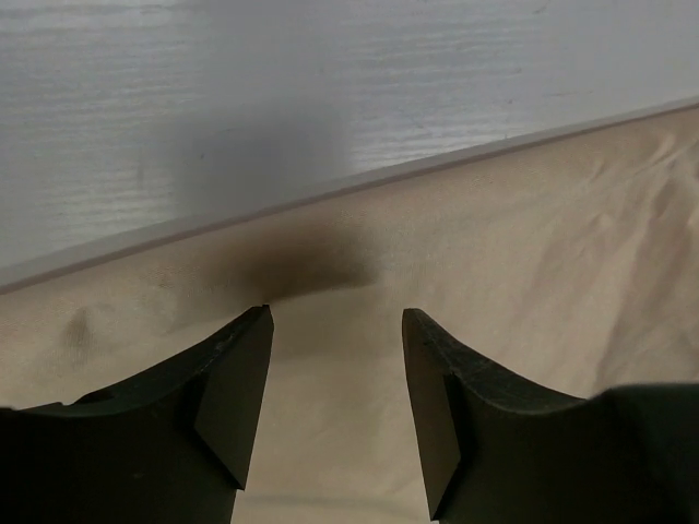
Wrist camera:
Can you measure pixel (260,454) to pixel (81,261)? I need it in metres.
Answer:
0.125 m
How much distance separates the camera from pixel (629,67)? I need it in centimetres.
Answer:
13.8 cm
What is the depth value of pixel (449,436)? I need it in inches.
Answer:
3.0 in
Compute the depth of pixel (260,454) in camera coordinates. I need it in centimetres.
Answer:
20.7 cm
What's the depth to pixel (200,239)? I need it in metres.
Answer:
0.139 m
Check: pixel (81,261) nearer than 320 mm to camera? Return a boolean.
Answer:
true
